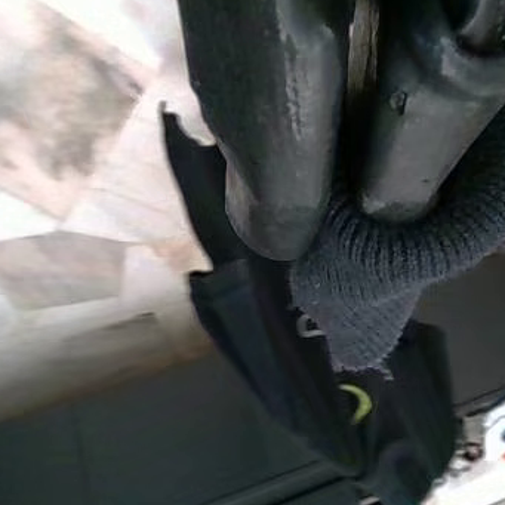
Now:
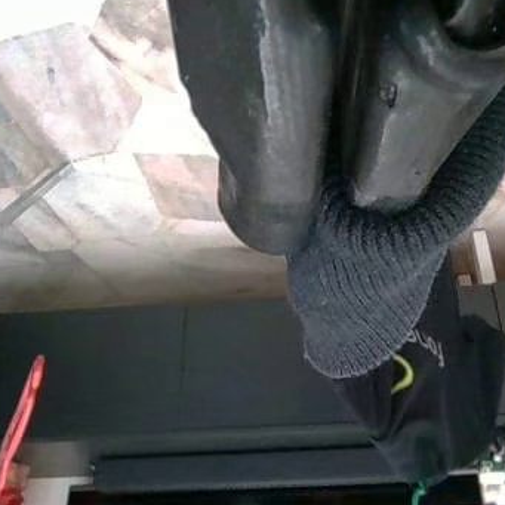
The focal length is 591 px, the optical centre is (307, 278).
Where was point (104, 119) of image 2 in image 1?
out of view
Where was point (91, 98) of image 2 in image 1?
out of view
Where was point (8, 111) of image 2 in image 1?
out of view
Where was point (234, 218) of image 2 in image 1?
on the gripper
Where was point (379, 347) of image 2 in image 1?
on the gripper
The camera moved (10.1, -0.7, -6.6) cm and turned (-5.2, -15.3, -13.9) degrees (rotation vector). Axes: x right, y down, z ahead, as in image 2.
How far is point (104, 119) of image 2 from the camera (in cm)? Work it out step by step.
Match in image 1: out of view, so can't triangulate
Depth by eye ≈ 120.6 cm
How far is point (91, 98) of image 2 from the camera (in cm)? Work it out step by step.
Match in image 1: out of view, so can't triangulate
Depth by eye ≈ 115.4 cm
